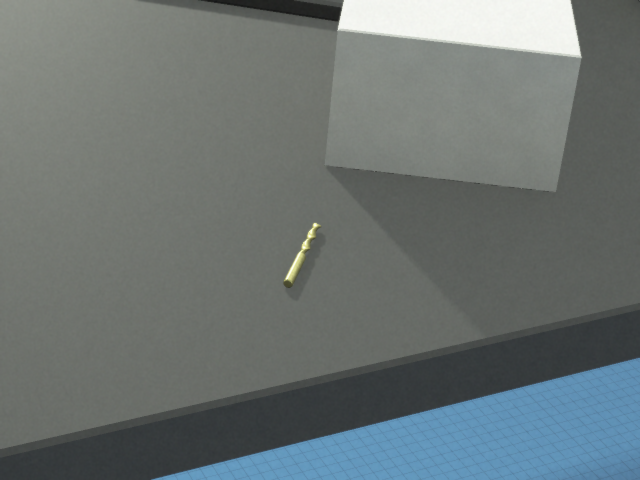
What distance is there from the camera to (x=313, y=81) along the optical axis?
76.6 cm

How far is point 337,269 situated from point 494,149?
0.380 ft

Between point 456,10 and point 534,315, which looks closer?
point 534,315

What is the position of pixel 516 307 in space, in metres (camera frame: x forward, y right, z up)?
(0.584, 0.081, -0.028)

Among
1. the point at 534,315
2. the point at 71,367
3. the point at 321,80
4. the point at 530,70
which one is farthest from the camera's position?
the point at 321,80

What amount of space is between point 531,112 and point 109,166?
19.8 cm

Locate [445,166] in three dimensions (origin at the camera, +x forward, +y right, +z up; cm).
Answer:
(67.4, 6.0, 3.5)

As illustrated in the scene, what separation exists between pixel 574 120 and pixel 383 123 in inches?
5.34

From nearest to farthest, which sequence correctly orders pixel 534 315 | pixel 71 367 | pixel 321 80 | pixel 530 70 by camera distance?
pixel 71 367
pixel 534 315
pixel 530 70
pixel 321 80

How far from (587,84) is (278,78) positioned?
175 millimetres

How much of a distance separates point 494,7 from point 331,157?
0.108 m

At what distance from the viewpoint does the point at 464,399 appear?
571 mm

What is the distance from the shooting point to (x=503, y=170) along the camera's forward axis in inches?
26.45

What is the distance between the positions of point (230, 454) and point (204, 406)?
0.027 metres

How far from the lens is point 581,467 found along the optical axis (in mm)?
2013

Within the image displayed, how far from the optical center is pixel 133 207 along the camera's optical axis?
0.629 m

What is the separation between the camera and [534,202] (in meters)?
0.666

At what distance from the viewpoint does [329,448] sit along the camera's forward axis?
6.567 ft

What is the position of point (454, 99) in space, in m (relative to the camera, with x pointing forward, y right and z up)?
(0.656, 0.062, 0.065)

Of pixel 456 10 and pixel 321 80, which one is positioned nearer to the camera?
pixel 456 10

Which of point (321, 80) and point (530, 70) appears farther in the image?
point (321, 80)

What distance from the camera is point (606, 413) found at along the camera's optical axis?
6.990ft

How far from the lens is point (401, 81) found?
65.4cm
